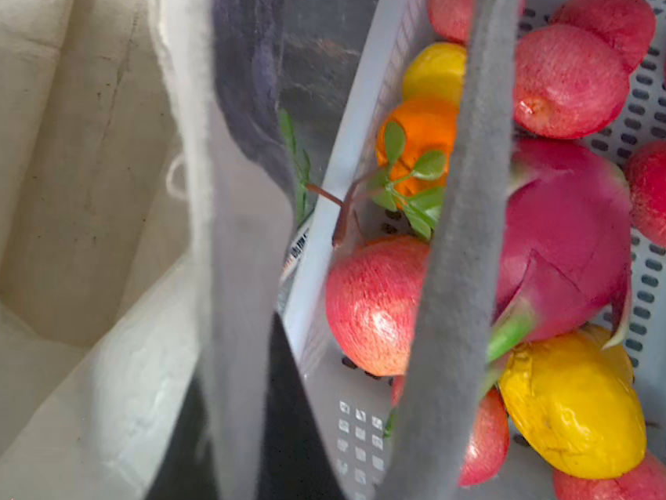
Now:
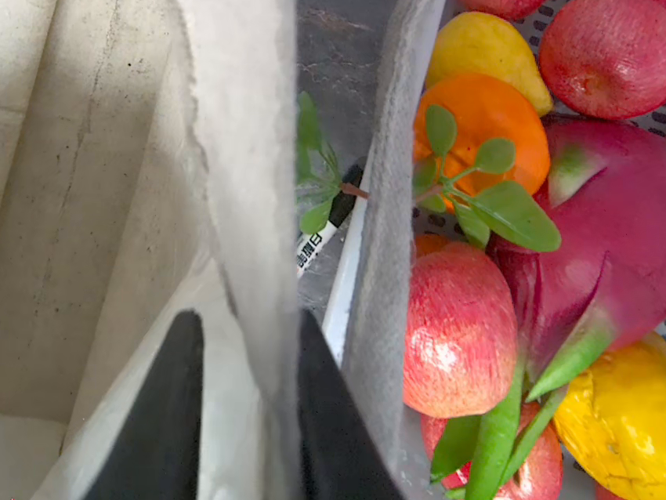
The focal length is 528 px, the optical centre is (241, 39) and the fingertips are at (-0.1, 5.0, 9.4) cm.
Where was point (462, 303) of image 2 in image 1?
[394, 282]
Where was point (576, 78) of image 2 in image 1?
[524, 102]
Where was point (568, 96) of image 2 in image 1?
[520, 117]
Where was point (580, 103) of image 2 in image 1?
[529, 124]
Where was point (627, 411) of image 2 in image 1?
[556, 390]
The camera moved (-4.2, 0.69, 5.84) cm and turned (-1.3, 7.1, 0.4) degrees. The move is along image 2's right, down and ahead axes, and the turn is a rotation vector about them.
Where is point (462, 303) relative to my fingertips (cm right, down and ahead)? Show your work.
In image 1: (394, 282)
Lens distortion: small
Corrected for the turn = (394, 282) rotated by (1.3, -7.1, -0.4) degrees = (326, 260)
Shift in x = 326 - 462 = -136 px
Pixels from centre = 326 - 241 = 85 px
Depth = (focal length * move right - pixels from centre * move ahead) / shift = (528 * (-4.2) - 85 * 5.84) / (-136) = (-2217.6 - 496.4) / (-136) = -2714 / (-136) = 20.0 cm
Right of the camera ~ 8.3 cm
Down from the camera ~ 9.4 cm
From the fingertips = (right, down, depth) - fingertips = (8.3, 9.4, 20.0) - (-0.1, 5.0, 9.4) = (8.4, 4.4, 10.6) cm
Between the fingers? no
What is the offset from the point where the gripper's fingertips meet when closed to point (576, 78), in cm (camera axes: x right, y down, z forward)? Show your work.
In image 1: (524, 102)
Lens distortion: small
Corrected for the turn = (524, 102) rotated by (1.3, -7.1, -0.4) degrees = (444, 85)
Shift in x = 444 - 576 = -132 px
Pixels from centre = 444 - 241 = 203 px
Depth = (focal length * move right - pixels from centre * move ahead) / shift = (528 * (-4.2) - 203 * 5.84) / (-132) = (-2217.6 - 1185.52) / (-132) = -3403.12 / (-132) = 25.8 cm
Right of the camera = (x - centre x) * depth / focal length = (576 - 241) * 25.8 / 528 = 16.4 cm
Down from the camera = (y - centre y) * depth / focal length = (78 - 39) * 25.8 / 528 = 1.9 cm
From the fingertips = (right, down, depth) - fingertips = (16.4, 1.9, 25.8) - (-0.1, 5.0, 9.4) = (16.5, -3.1, 16.4) cm
Between the fingers? no
